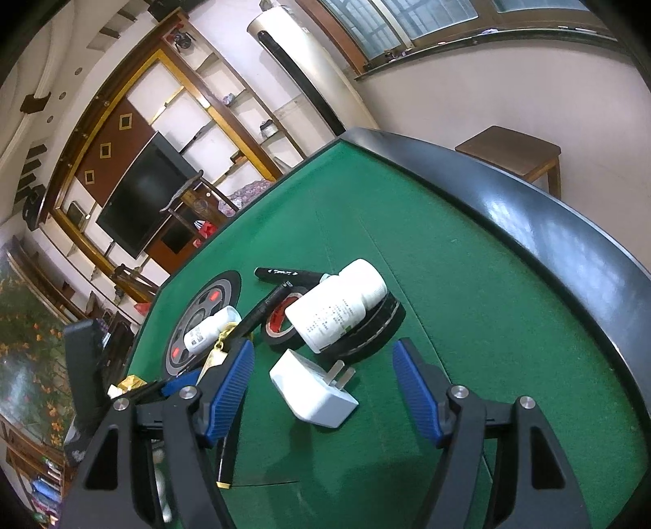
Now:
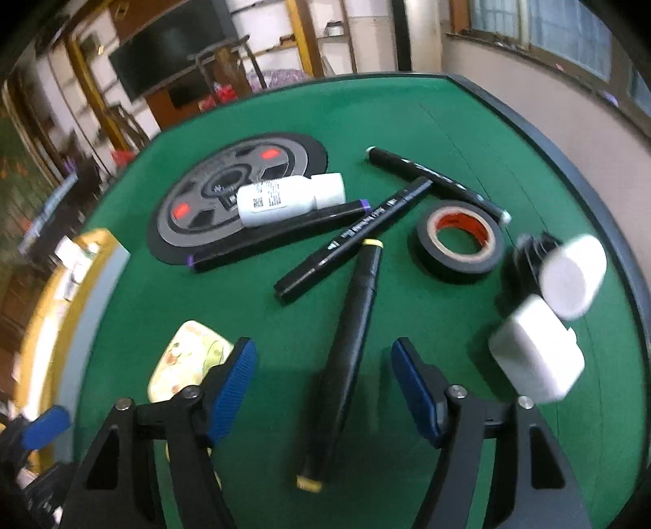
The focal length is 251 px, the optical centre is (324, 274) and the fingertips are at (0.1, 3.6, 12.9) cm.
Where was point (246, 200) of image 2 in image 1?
[188, 342]
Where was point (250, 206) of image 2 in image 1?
[191, 345]
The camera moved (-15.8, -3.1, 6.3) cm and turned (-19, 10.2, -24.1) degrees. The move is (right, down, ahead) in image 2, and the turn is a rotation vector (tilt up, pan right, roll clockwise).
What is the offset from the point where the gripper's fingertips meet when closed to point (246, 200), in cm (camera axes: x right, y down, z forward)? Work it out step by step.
Same point in image 1: (188, 342)
Lens distortion: too large to triangulate
Depth ~ 17.3 cm
Right of the camera ~ -5.7 cm
Down from the camera ~ -5.5 cm
Offset = (right, down, depth) - fingertips = (-5.7, -5.5, 17.3) - (0.1, 3.6, 12.9) = (-5.8, -9.1, 4.4) cm
Between the fingers? no
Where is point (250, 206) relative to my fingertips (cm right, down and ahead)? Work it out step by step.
Same point in image 1: (191, 345)
Lens distortion: too large to triangulate
Depth ~ 17.3 cm
Right of the camera ~ -5.4 cm
Down from the camera ~ -4.9 cm
Offset = (right, down, depth) - fingertips = (-5.4, -4.9, 17.3) - (0.1, 3.6, 12.9) = (-5.5, -8.5, 4.4) cm
Between the fingers? no
